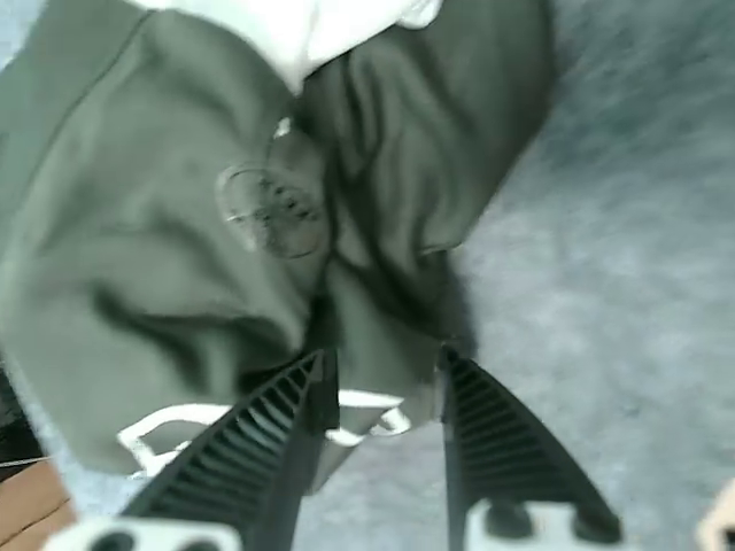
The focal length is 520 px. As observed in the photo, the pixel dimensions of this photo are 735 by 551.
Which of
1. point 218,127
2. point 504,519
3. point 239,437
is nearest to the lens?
point 504,519

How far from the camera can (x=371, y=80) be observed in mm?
169

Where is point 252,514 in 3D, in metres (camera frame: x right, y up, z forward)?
(-0.018, -0.037, 0.080)

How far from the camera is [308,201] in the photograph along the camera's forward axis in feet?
0.509

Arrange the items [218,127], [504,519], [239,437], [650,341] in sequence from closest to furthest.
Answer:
[504,519] → [239,437] → [218,127] → [650,341]

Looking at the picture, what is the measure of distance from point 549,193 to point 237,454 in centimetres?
13.0

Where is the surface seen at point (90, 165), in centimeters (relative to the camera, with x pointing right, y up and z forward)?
(-8.5, 3.4, 16.1)

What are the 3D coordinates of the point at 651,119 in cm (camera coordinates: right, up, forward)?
(8.5, 4.6, 15.4)

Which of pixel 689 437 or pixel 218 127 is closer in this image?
pixel 218 127

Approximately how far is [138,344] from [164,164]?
0.186ft

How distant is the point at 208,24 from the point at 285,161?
0.153 ft

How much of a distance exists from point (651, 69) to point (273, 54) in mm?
111

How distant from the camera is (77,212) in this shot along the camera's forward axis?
0.163 metres

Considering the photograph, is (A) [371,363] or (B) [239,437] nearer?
(B) [239,437]

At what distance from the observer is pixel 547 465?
86 millimetres

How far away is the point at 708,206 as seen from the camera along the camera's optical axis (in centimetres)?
15.4

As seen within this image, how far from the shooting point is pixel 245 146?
14.9 cm

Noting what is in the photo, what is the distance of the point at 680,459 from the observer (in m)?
0.178

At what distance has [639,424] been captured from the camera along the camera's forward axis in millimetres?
181

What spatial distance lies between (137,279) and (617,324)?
0.157 meters

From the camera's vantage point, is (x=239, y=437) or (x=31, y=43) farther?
(x=31, y=43)

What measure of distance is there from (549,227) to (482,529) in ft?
0.407

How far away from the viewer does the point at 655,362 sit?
17.2cm
